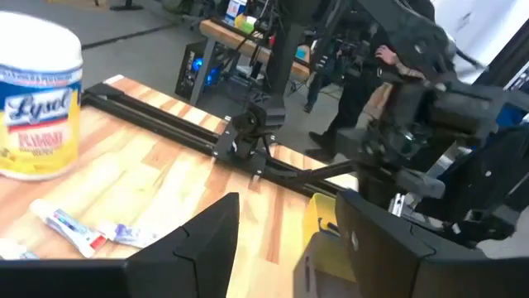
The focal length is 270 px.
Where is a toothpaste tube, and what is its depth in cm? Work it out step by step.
Location: (87, 239)
Edge pixels: (39, 199), (97, 249)
Size in pixels = sqrt((97 - 39)^2 + (249 - 199)^2) = 77 px
Physical size: about 10.4 cm
Distance from the camera = focal length * physical size / size in pixels = 270 * 10.4 / 77 = 36.5 cm
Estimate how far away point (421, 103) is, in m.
0.354
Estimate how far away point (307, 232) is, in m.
0.525
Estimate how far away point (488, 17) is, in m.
3.330
